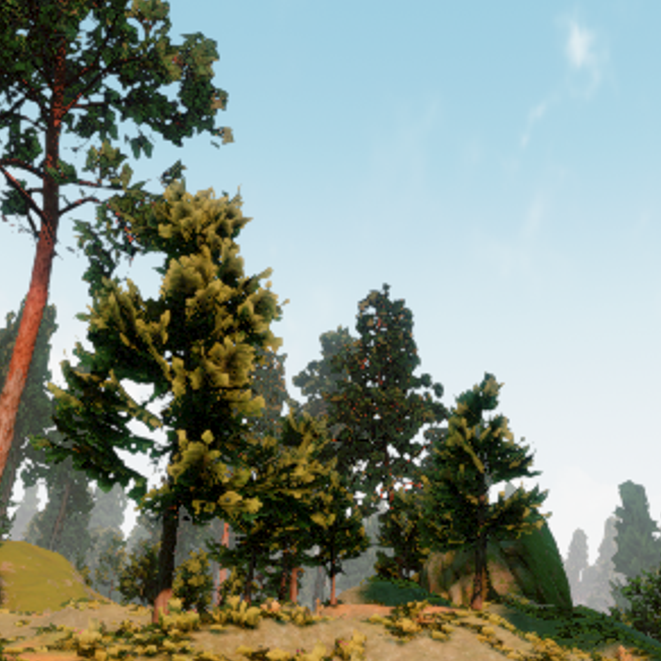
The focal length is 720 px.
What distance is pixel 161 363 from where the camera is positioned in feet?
50.7

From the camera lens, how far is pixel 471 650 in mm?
12599

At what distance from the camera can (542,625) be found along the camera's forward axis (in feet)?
77.2

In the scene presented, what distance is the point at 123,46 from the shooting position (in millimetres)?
51282

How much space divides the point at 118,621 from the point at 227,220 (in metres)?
18.9

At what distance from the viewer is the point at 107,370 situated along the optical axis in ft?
54.3

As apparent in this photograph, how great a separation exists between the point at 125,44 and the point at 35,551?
33.0 metres

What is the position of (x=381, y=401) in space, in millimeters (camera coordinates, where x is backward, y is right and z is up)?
(-49637, 3457, -5206)

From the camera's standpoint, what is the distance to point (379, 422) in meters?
50.6

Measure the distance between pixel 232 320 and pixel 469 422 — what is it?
6.99 m

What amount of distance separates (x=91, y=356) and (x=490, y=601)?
16.0 meters

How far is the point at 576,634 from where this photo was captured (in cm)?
2227

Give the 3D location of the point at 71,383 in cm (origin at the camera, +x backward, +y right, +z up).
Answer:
(-1580, -564, -126)

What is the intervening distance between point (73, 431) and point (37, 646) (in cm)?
599

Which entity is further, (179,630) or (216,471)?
(216,471)

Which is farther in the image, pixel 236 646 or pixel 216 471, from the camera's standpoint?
pixel 216 471

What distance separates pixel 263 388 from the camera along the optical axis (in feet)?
256

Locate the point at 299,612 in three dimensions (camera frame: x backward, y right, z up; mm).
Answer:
(-12171, -553, -5041)

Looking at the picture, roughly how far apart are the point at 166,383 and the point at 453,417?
7.23 metres

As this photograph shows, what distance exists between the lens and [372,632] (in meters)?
12.4
